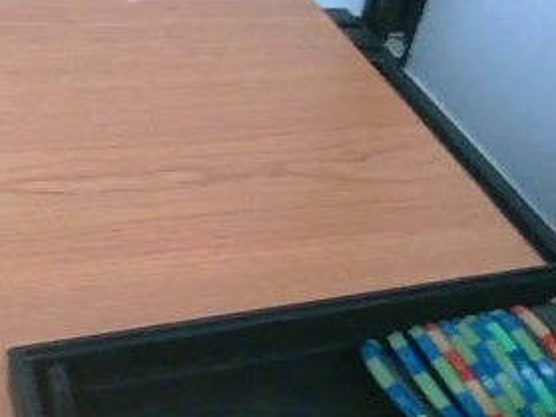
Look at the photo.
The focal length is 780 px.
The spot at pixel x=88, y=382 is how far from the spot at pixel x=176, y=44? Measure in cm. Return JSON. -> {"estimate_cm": 25.7}
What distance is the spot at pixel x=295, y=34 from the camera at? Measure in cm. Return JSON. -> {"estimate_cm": 45.5}
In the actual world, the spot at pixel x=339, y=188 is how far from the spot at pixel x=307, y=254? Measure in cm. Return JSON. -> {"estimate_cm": 5.0}
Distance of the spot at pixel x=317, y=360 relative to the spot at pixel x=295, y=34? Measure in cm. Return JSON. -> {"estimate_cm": 27.0}
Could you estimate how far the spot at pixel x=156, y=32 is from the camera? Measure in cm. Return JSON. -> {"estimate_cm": 42.6}
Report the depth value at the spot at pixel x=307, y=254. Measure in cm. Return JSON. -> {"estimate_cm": 30.1}
